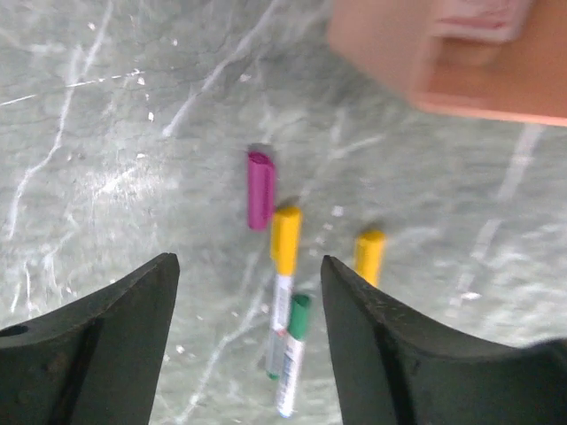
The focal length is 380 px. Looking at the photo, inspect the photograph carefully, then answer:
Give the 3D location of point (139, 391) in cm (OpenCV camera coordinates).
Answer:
(-3.9, 4.8, 10.0)

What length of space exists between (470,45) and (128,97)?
15.2 centimetres

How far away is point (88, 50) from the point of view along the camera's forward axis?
6.15 inches

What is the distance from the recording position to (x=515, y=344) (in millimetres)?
311

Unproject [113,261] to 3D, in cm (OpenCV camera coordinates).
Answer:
(-9.7, 2.8, 21.4)

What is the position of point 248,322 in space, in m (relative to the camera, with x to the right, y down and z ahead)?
(-0.024, 0.074, 0.255)

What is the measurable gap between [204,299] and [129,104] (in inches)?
4.96

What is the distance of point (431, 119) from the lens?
19.7 cm

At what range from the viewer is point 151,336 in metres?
0.110

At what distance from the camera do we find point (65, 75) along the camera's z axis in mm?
160

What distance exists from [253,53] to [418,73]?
0.309 ft

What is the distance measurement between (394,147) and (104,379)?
0.565 ft

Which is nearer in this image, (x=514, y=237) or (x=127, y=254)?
(x=127, y=254)

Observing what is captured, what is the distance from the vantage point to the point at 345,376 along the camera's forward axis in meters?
0.101

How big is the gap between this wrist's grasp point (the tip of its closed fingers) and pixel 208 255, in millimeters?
79

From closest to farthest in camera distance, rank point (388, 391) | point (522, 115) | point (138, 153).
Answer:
point (388, 391) < point (522, 115) < point (138, 153)

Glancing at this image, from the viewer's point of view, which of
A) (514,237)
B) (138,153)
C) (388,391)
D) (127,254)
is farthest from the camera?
(514,237)

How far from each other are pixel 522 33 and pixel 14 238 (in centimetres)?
26.2

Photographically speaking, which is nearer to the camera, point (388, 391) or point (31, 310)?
point (388, 391)

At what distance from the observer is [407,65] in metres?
0.097

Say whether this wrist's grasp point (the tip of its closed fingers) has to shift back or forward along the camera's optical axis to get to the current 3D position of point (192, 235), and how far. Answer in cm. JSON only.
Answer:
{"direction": "forward", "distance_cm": 6.4}

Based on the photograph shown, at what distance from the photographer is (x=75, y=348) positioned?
6.5 cm

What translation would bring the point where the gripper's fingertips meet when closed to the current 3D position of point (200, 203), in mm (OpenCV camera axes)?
(-31, -23, 54)

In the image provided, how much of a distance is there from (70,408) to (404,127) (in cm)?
18.3

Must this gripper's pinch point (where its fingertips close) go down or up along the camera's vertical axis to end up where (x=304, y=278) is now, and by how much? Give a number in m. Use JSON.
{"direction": "down", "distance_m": 0.023}

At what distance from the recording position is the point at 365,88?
0.603 ft
